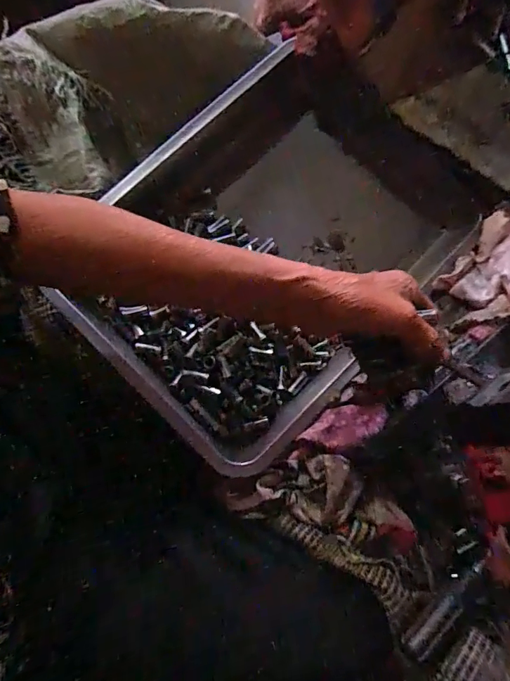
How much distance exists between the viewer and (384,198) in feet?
1.621

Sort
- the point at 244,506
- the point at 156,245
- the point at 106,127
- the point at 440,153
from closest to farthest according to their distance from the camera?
1. the point at 156,245
2. the point at 244,506
3. the point at 440,153
4. the point at 106,127

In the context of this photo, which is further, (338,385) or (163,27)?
(163,27)

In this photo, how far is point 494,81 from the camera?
17.78 inches

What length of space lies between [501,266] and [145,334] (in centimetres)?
33.4

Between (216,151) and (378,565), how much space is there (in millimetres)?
417

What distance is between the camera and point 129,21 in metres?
0.477

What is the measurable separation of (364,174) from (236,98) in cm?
15.2

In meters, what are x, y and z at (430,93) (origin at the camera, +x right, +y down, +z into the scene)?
(0.172, -0.240, 0.453)

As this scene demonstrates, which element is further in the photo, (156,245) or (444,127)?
(444,127)

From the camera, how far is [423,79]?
45.3 cm

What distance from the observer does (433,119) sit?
17.81 inches

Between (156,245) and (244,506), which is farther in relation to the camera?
(244,506)

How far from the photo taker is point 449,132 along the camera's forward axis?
0.452 metres

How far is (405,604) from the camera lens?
0.367m

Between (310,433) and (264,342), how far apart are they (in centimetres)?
9.7

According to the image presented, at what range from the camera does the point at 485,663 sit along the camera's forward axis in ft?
1.175

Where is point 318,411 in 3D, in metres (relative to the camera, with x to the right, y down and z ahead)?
(0.058, 0.064, 0.420)

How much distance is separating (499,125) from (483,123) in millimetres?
15

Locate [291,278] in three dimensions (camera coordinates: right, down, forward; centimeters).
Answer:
(2.4, -4.1, 30.6)

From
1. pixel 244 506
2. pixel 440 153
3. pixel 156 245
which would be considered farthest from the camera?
pixel 440 153

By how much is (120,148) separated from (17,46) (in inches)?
5.50

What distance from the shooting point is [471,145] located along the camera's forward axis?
451 mm
